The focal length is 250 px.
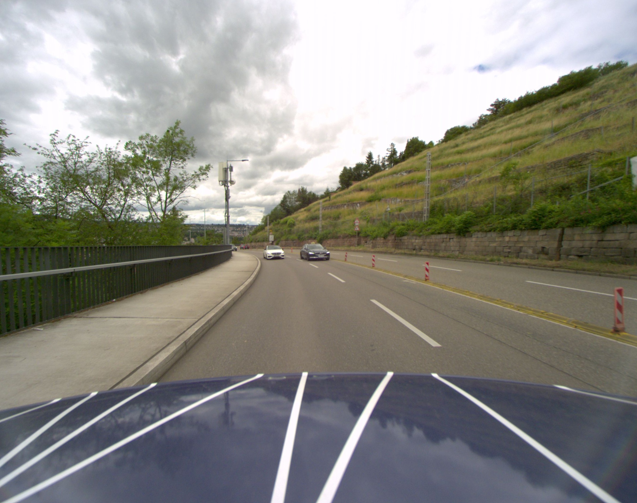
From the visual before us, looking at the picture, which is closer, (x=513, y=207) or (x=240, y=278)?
(x=240, y=278)

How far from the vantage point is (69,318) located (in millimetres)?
4623

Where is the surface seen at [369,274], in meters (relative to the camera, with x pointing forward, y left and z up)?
(12.15, -2.36, -1.07)

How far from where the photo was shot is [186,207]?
13963mm

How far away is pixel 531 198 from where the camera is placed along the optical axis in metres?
15.4

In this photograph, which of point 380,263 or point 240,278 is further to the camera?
point 380,263

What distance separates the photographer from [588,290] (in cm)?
781

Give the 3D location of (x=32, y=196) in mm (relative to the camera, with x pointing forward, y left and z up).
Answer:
(8139, 9896, 1907)

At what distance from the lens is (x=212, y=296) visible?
7.25m

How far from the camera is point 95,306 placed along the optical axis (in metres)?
5.25

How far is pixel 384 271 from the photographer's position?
12.4 m

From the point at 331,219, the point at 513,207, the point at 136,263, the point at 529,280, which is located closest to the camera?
the point at 136,263

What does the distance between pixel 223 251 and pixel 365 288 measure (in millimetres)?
12180

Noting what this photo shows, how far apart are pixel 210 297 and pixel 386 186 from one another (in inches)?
1970

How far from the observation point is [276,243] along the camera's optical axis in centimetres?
6699

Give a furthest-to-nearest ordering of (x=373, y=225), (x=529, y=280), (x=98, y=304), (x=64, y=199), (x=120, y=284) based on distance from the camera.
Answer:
(x=373, y=225) → (x=529, y=280) → (x=64, y=199) → (x=120, y=284) → (x=98, y=304)

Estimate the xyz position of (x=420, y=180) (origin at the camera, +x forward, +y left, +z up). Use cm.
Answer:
(4326, -1699, 1191)

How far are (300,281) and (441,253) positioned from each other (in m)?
12.6

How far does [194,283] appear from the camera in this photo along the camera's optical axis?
9274mm

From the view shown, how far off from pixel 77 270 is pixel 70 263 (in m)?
0.22

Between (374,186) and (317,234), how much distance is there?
18431 mm

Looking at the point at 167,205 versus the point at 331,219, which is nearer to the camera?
the point at 167,205

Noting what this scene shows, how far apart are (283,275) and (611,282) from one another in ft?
40.6
